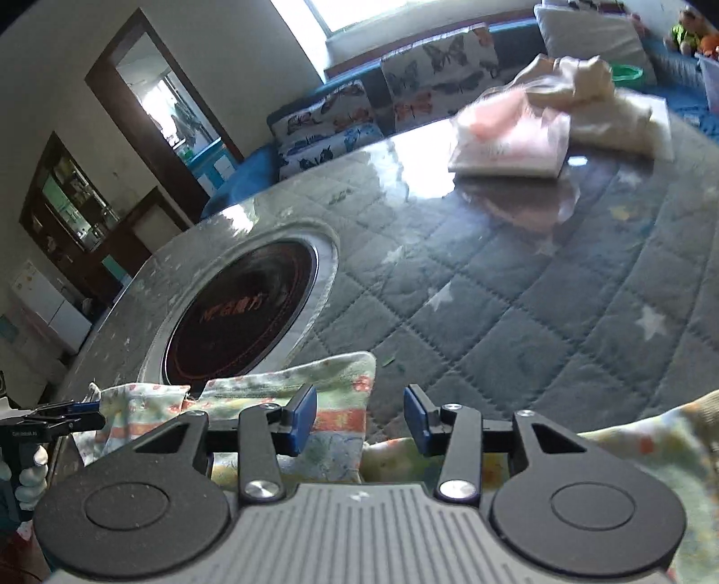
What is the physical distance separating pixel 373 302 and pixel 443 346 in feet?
0.245

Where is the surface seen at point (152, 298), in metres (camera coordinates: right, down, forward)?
(-0.398, -0.020, 0.552)

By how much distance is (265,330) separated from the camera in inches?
12.05

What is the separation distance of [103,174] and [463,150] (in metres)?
3.473

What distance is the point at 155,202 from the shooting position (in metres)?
2.483

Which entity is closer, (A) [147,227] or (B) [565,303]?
(B) [565,303]

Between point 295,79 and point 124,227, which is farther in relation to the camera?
point 124,227

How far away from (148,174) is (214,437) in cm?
311.9

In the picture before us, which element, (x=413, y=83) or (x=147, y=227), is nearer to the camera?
(x=413, y=83)

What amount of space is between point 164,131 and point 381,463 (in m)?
4.426

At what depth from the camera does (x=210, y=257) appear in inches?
20.49

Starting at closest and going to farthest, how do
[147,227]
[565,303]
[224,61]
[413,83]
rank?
[565,303] → [413,83] → [224,61] → [147,227]

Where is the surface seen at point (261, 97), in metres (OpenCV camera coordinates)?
(-0.636, -1.363, 1.769)

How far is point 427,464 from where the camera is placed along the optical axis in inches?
5.55

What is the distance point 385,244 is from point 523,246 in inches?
4.94

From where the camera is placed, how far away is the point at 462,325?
20.2 cm

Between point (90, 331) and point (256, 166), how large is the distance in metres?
3.706

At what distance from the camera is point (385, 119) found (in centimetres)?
159.1

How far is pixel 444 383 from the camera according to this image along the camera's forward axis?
7.18 inches

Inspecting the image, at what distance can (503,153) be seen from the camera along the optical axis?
26.3 cm

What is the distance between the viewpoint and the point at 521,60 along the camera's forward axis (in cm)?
121.4

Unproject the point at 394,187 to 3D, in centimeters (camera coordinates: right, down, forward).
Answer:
(4.0, -14.2, 37.1)

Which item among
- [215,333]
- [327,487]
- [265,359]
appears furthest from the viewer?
[215,333]
